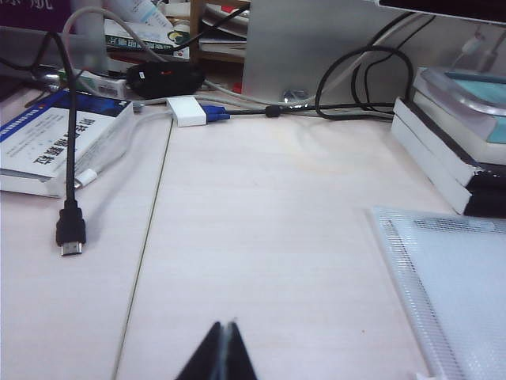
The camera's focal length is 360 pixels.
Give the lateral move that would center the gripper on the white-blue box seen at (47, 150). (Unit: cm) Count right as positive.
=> -19.0
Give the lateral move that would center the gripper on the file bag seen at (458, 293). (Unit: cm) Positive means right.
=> +16.9
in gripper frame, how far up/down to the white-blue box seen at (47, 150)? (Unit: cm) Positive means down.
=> +5.1
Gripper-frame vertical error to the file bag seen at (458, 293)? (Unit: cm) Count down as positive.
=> +13.5
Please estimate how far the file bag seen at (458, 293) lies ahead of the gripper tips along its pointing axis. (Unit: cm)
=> 15.2
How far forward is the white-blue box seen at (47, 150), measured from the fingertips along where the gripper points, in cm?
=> 24.6
